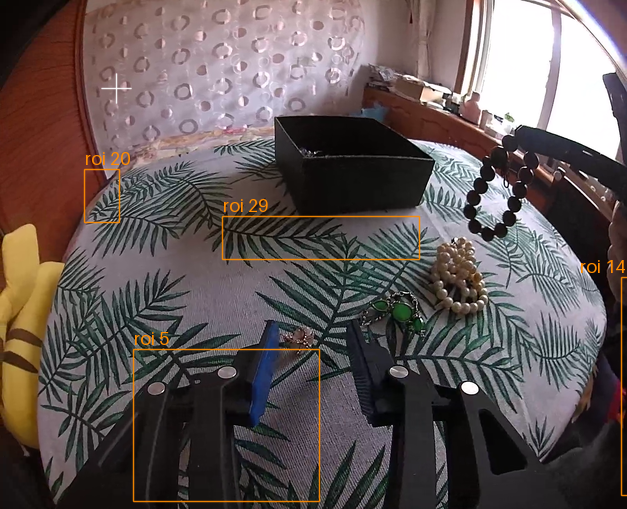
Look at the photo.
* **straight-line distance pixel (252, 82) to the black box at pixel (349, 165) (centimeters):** 199.7
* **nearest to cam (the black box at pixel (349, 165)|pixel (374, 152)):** black box at pixel (349, 165)
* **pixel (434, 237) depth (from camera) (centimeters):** 20.1
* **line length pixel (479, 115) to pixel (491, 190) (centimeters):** 146.9
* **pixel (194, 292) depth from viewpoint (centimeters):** 14.6
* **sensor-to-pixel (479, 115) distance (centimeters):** 110.3
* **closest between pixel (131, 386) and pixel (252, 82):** pixel (131, 386)
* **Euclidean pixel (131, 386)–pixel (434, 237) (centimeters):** 26.0
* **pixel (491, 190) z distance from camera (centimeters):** 30.4
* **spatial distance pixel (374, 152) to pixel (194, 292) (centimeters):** 25.7
